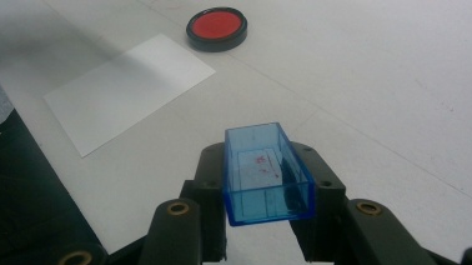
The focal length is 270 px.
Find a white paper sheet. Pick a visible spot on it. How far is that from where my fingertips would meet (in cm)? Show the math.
Where the fingertips would meet: pixel (253, 165), depth ≈ 11.2 cm
White paper sheet: pixel (106, 100), depth ≈ 26.6 cm
Ahead = object depth - fingertip depth = 26.6 - 11.2 = 15.4 cm
Right of the fingertips ≈ -13.2 cm
Down from the fingertips ≈ -5.5 cm
Straight-line distance = sqrt(ahead^2 + right^2 + down^2) = sqrt(15.4^2 + (-13.2)^2 + (-5.5)^2) = 21.0 cm
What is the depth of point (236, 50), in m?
0.29
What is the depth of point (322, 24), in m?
0.31
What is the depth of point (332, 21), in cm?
31.0
